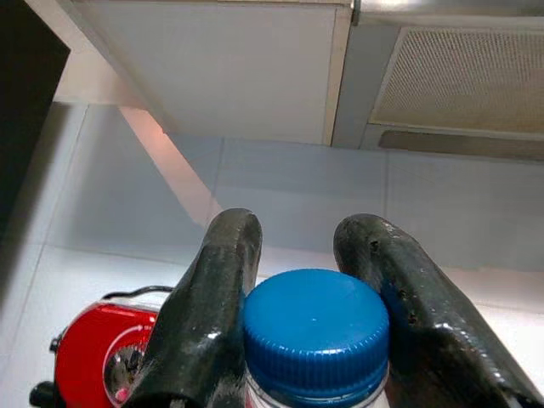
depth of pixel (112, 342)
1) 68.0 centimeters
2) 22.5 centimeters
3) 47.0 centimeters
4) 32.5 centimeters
4
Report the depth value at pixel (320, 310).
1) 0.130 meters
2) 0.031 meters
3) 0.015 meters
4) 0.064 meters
4
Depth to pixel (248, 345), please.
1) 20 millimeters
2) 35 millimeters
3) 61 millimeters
3
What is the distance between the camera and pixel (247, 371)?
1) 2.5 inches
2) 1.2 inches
1
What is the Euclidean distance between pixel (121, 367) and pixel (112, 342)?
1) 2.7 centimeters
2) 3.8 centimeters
1
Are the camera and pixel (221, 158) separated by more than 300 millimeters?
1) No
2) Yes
2
